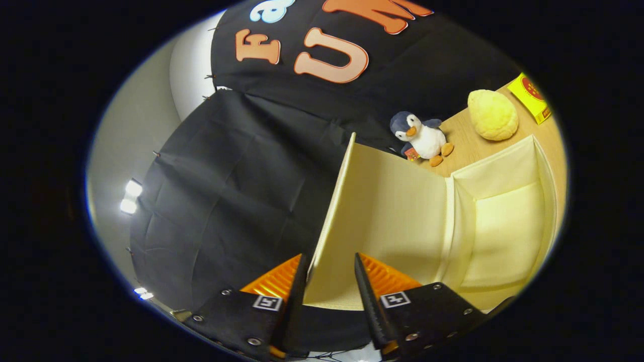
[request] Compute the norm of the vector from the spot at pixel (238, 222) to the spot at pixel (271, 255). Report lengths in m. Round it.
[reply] 0.26 meters.
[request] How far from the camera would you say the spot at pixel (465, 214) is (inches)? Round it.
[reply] 9 inches.
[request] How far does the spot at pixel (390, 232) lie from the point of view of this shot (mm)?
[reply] 186 millimeters.
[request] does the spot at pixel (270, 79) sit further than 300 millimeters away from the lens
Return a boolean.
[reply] True
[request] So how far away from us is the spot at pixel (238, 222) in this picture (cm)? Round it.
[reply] 73 centimeters.
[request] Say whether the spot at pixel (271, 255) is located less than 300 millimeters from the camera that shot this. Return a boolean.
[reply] False
